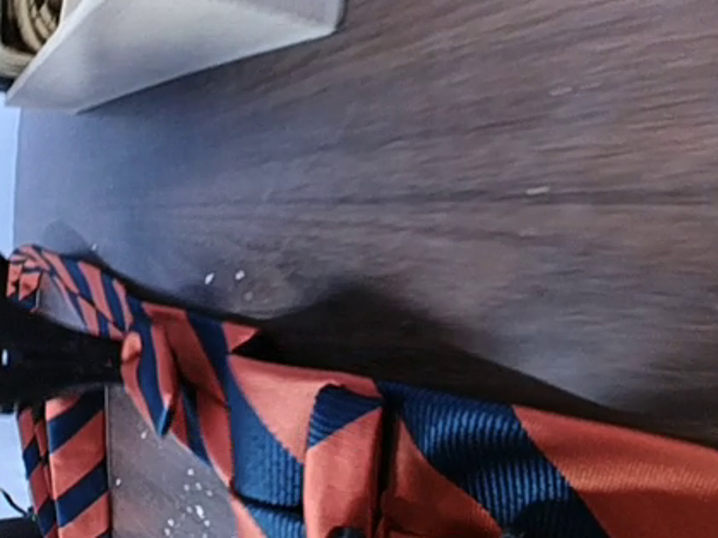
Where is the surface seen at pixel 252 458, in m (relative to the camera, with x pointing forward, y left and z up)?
(0.134, 0.026, -0.045)

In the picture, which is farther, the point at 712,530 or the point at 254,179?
the point at 254,179

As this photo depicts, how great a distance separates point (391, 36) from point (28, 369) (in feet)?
0.549

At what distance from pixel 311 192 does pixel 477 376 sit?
0.063 m

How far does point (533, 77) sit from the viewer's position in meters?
0.090

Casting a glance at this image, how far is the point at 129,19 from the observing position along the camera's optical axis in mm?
128

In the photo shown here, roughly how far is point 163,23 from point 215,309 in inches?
3.51

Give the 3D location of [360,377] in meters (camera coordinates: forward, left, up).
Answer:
(0.118, 0.000, -0.022)

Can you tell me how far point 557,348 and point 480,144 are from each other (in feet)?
0.125

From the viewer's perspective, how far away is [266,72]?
157 millimetres

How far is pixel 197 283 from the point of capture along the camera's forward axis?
0.631 feet

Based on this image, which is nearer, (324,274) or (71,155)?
(324,274)

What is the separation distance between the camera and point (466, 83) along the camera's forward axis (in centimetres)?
10.1

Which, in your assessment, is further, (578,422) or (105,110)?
(105,110)

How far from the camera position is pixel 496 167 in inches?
3.83

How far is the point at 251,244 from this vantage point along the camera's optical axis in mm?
163

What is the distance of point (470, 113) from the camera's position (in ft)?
0.332
